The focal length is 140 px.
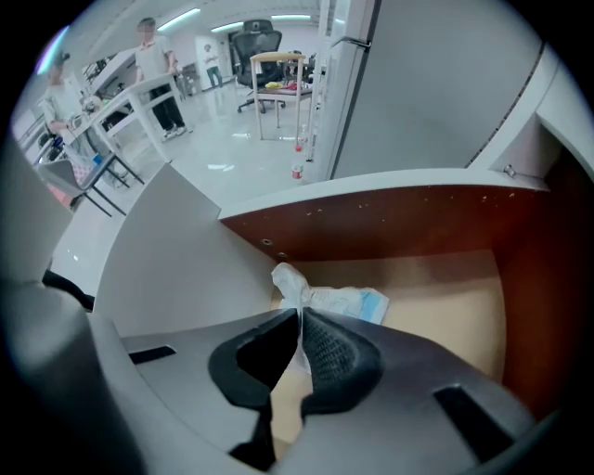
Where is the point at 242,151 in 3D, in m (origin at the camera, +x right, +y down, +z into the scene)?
(-0.545, -0.816, 1.195)

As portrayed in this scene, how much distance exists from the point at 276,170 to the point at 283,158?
0.624 feet

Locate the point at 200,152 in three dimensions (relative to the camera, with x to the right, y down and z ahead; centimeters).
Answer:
(-103.2, -87.7, 118.0)

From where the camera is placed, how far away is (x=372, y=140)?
384mm

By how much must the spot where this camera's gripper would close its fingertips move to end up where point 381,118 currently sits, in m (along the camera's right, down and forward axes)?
(0.255, -0.404, 0.205)

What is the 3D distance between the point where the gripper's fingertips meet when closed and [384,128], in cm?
53.1

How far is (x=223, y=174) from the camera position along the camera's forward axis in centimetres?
103.3

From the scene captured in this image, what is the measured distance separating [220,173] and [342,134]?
1060 millimetres

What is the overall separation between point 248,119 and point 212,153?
0.929 meters

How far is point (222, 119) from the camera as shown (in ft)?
5.253

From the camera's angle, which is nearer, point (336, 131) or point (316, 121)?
point (336, 131)

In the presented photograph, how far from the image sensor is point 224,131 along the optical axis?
4.607 ft

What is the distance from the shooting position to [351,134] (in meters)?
0.376

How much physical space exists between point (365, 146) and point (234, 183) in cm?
93.8

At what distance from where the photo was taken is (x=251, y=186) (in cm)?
99.3

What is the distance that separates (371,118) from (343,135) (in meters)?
0.103

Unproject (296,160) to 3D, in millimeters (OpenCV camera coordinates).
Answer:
(-22, -669, 1172)

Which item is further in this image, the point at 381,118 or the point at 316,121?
the point at 316,121

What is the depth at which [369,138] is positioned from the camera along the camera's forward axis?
379 mm

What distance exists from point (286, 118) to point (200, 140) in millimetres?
1180

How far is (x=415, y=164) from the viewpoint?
428 millimetres

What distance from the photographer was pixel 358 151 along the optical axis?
0.429 metres
